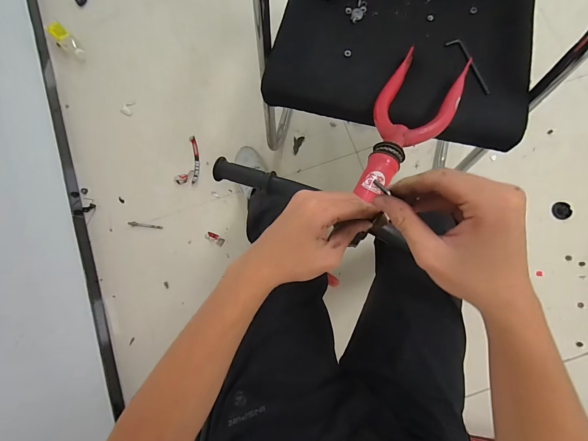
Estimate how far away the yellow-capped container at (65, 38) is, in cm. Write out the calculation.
Opposite edges: (49, 24), (83, 59)
Physical size ≈ 17.7 cm
Size in pixels = √((83 − 49)² + (59 − 24)²) = 49 px
Focal length ≈ 300 px
Depth = focal length × physical size / size in pixels = 300 × 17.7 / 49 = 108.4 cm
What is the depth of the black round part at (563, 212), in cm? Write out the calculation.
Opposite edges: (551, 211), (572, 211)
Physical size ≈ 6.9 cm
Size in pixels = 572 − 551 = 21 px
Depth = focal length × physical size / size in pixels = 300 × 6.9 / 21 = 98.6 cm
